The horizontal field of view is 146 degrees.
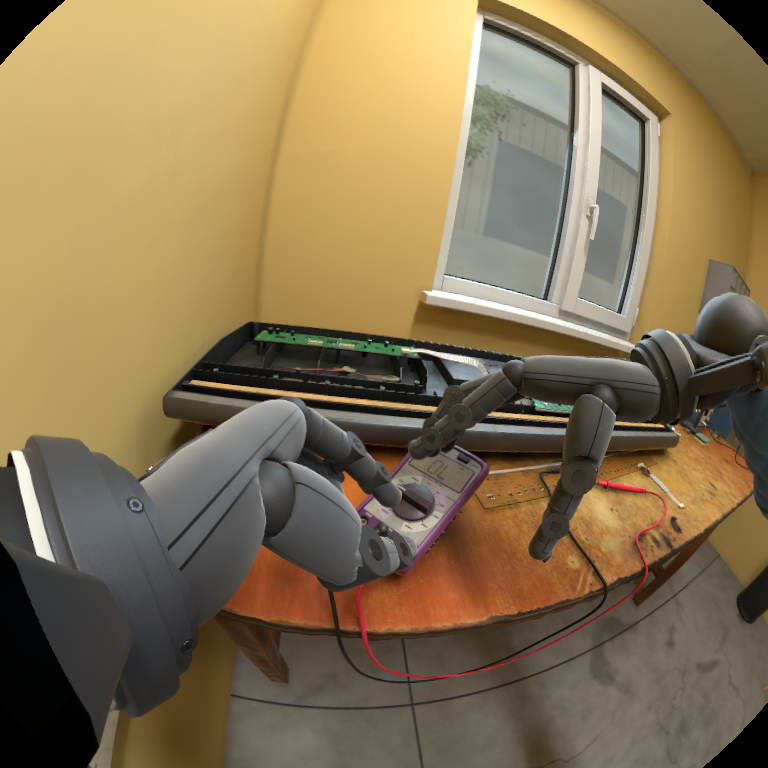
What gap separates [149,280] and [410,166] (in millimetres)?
677

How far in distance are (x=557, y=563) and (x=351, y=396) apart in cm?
32.6

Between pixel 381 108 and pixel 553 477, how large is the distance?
91.4 cm

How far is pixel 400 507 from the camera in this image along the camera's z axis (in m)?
0.229

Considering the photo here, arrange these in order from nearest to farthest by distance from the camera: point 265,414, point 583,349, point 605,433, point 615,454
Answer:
point 265,414
point 605,433
point 615,454
point 583,349

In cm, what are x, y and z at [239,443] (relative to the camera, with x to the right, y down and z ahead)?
(-4.2, 1.7, 7.9)

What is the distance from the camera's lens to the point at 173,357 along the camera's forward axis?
0.370 m

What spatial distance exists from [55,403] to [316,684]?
899mm

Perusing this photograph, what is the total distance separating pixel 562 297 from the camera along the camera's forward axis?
2.980 ft

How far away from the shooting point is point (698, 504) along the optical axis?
295 millimetres

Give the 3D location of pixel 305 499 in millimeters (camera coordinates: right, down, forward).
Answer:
(-23, 33, 80)

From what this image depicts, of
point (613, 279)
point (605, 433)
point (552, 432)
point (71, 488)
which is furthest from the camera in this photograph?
point (613, 279)

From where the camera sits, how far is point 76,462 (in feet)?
0.106

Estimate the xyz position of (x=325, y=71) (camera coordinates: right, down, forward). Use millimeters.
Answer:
(-159, -849, 487)

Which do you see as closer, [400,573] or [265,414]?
[265,414]

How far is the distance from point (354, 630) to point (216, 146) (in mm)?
630

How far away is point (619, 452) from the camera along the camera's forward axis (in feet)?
1.413

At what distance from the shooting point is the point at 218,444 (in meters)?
0.073

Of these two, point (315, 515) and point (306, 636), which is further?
point (306, 636)

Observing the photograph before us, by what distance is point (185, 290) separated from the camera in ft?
1.227

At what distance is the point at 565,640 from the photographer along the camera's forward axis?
65.1 cm

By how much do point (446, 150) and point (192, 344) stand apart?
0.769 meters

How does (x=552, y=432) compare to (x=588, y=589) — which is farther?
(x=552, y=432)
